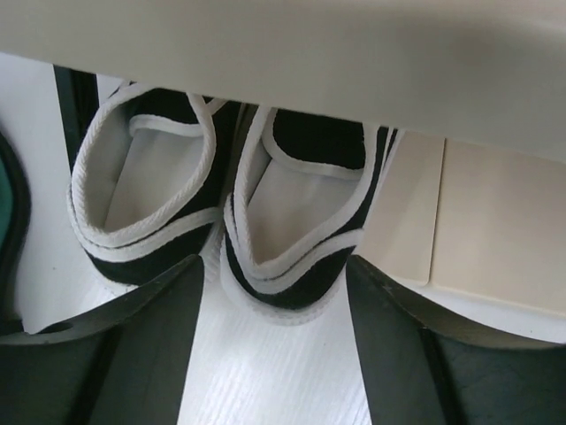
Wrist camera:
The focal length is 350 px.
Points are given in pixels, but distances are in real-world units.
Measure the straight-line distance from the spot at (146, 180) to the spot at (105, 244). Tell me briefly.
Around 2.7 in.
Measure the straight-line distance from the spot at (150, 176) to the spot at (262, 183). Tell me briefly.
Around 3.1 in.
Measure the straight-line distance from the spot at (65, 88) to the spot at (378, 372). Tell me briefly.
Around 8.9 in.
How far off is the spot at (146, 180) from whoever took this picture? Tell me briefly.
8.1 in from the camera.
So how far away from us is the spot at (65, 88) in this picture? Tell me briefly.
About 8.1 in.
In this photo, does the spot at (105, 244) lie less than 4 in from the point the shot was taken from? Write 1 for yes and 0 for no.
0
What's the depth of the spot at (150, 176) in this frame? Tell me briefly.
Roughly 8.1 in.
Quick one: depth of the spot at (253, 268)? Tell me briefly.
Around 5.6 in.
